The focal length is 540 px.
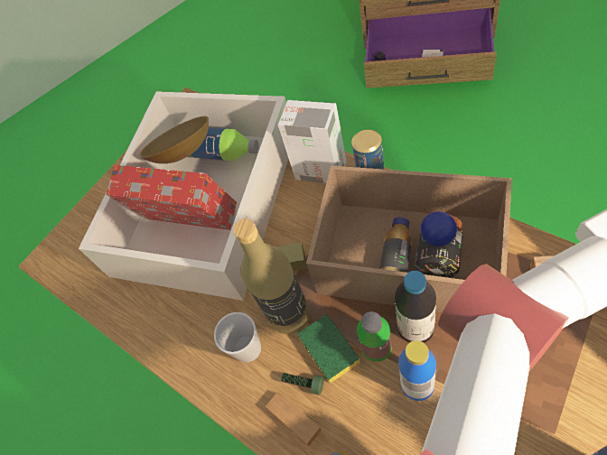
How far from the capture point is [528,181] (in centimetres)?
197.2

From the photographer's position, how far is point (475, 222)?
0.996 metres

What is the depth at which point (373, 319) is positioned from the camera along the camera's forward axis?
814mm

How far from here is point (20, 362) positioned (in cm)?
195.3

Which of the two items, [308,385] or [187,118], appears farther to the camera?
[187,118]

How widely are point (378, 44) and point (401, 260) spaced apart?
1761 mm

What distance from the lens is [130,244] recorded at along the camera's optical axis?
111.2cm

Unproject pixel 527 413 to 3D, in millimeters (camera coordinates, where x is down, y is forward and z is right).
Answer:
(276, 820, 330)

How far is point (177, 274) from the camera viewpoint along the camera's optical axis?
969 mm

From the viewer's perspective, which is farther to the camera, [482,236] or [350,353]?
[482,236]

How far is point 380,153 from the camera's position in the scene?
0.985 metres

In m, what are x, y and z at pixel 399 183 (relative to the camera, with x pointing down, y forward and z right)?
(-0.077, 0.963, 0.169)

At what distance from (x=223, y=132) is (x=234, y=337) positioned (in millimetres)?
443

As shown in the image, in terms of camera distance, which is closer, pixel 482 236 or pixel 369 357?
pixel 369 357

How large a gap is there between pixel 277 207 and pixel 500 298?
0.625 metres

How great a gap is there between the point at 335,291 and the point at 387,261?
104 millimetres

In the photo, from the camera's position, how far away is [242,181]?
1.145 m
